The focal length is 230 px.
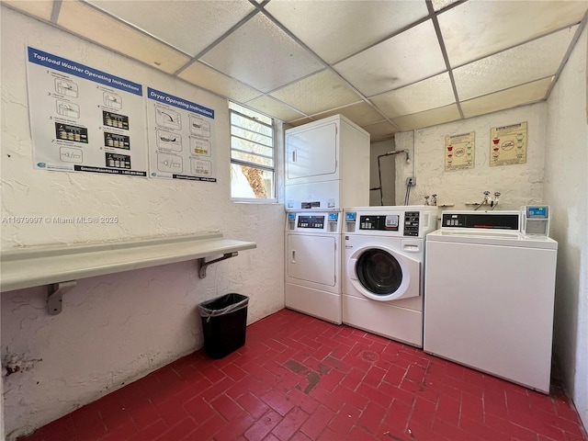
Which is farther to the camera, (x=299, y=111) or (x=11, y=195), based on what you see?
(x=299, y=111)

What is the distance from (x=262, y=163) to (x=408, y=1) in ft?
5.98

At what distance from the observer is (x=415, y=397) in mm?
1502

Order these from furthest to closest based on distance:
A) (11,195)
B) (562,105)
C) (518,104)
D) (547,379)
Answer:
1. (518,104)
2. (562,105)
3. (547,379)
4. (11,195)

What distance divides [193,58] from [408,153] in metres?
2.73

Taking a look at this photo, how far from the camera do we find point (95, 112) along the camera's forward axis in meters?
1.48

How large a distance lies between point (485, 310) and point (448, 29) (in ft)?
6.12

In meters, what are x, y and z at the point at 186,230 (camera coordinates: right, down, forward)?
(-0.90, 0.08, 1.96)

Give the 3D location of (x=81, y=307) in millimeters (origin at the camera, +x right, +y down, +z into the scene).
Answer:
(-1325, 541, 1450)

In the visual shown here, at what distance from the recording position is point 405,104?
237 centimetres

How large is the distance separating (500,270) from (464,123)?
193 cm

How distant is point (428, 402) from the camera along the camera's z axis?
1.46m

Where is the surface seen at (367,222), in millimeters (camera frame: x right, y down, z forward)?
(718, 23, 2289)

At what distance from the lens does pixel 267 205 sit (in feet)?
8.69

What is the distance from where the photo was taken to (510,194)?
2.51m

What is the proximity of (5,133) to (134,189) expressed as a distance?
0.63 m

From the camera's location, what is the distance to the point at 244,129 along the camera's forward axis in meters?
2.48

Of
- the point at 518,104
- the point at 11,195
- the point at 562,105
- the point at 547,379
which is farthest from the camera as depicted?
the point at 518,104

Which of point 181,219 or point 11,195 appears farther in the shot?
point 181,219

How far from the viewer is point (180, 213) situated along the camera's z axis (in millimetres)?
1919

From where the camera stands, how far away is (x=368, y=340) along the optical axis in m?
2.18

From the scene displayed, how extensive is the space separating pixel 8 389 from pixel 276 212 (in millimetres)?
2226

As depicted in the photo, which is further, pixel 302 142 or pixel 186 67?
pixel 302 142
